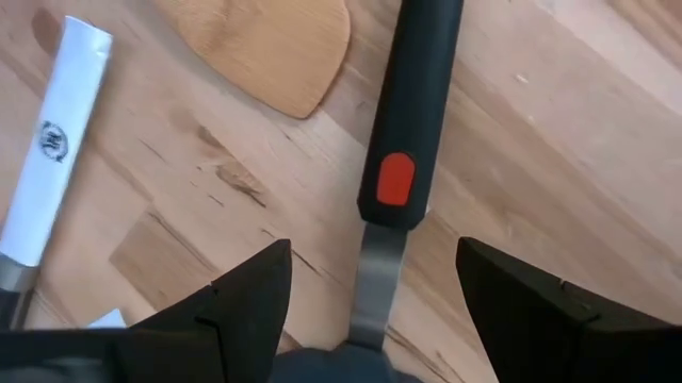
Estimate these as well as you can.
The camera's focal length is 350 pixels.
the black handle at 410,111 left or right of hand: right
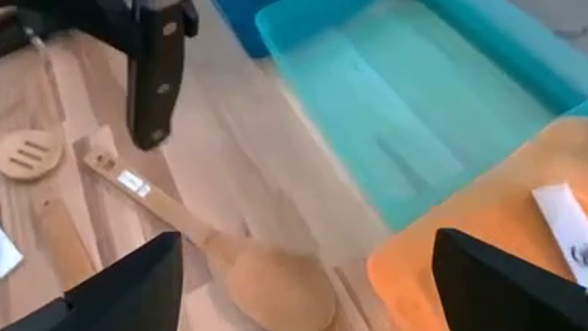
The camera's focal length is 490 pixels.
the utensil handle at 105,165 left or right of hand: left
